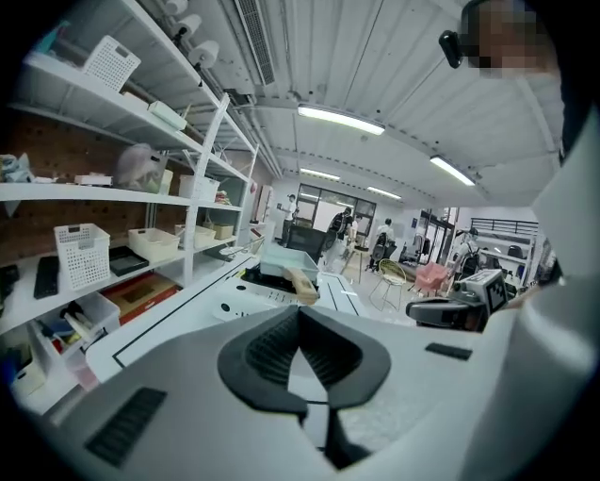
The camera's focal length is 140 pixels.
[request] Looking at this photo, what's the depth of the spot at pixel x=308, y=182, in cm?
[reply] 471.2
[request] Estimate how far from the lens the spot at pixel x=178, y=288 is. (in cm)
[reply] 107.3
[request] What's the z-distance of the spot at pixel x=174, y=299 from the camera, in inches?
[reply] 11.0
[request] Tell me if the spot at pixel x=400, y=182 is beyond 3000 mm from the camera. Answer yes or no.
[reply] Yes.
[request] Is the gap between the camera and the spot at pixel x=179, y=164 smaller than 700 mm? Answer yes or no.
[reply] No.
